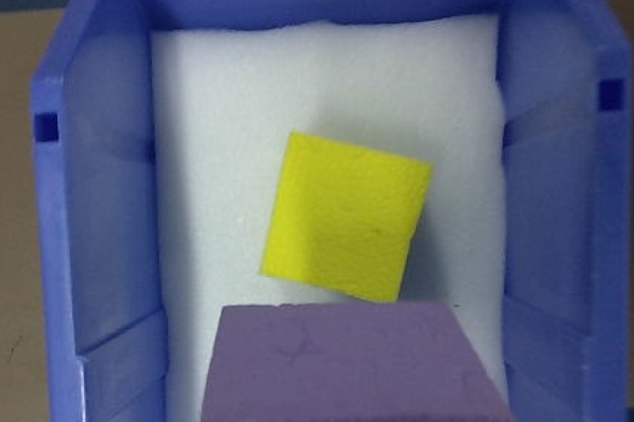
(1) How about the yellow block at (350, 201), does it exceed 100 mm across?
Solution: no
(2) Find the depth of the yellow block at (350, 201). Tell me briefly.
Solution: 276 mm from the camera.
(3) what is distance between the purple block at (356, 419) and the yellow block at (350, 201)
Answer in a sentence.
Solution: That's roughly 156 mm.
